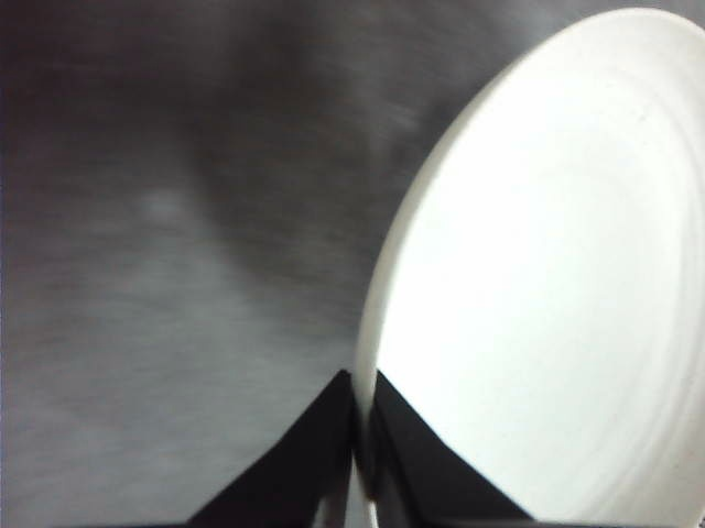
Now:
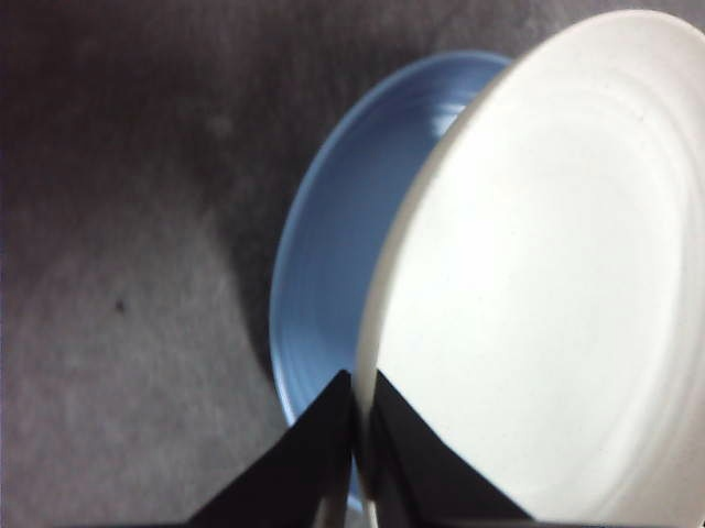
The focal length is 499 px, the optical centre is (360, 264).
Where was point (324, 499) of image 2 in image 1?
on the gripper
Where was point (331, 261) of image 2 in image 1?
hidden
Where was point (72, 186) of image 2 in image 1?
[323, 150]
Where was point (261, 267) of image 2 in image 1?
hidden
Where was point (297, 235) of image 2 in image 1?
hidden
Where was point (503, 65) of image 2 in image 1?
hidden
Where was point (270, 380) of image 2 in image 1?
hidden
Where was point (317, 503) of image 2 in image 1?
on the gripper
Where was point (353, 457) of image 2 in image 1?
on the gripper
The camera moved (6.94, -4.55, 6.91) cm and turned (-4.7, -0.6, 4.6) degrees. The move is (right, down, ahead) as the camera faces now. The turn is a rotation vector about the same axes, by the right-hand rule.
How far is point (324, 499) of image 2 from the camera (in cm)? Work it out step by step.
Match in image 1: it moves with the camera, so can't triangulate
Depth: about 8.2 cm
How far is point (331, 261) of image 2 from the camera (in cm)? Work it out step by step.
Match in image 1: hidden, so can't triangulate
Depth: about 19.8 cm
